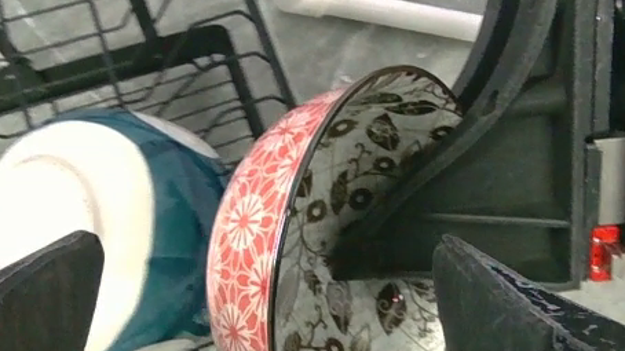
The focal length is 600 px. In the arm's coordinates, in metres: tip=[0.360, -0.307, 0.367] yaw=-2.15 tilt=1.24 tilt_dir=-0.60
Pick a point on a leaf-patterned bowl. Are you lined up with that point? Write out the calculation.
Leaf-patterned bowl: at (329, 343)
Going straight down, the gripper lands at: (266, 244)
Gap right in the image ≈ 0.025 m
Gap up in the image ≈ -0.020 m
Image right, in the arm's axes = (cos(yaw), sin(yaw)) = (cos(-2.15), sin(-2.15)) = (-0.547, -0.837)
Image up, in the arm's axes = (-sin(yaw), cos(yaw)) = (0.837, -0.547)
Move = gap right × image right + gap up × image up = 0.025 × (-0.547, -0.837) + (-0.020) × (0.837, -0.547) = (-0.030, -0.010) m
New position = tip + move = (0.360, -0.307) + (-0.030, -0.010) = (0.330, -0.317) m
Distance to move = √((-0.030)² + (-0.010)²) = 0.032 m
Lined up (within 0.02 m)? 0.032 ≥ 0.02, so no
